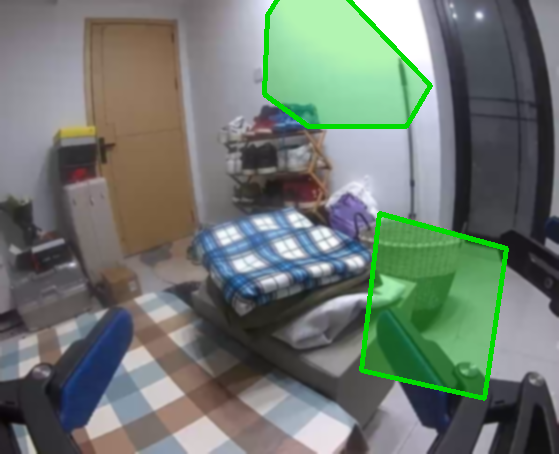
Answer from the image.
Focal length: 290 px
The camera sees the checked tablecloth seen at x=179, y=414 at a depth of 0.35 m.
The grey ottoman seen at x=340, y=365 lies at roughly 0.38 m from the camera.
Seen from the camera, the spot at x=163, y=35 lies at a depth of 2.03 m.
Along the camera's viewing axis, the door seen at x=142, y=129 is 2.07 m out.
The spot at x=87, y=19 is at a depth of 1.49 m.
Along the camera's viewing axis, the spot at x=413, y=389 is 0.09 m out.
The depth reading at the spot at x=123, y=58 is 1.83 m.
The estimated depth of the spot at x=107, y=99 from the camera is 1.80 m.
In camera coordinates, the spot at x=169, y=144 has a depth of 2.28 m.
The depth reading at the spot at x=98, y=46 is 1.63 m.
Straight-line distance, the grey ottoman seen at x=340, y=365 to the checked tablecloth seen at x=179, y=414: 0.25 m.
